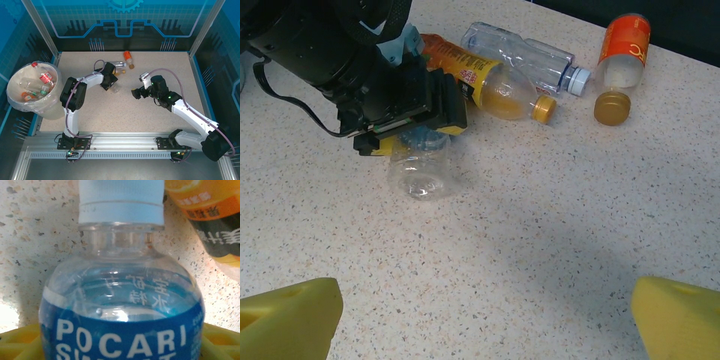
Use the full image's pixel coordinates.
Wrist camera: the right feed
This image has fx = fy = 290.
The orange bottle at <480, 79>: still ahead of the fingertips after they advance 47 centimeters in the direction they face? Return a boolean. false
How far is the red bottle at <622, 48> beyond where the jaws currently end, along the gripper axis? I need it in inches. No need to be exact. approximately 13 inches
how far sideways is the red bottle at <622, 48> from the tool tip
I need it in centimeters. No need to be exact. right by 17 centimeters
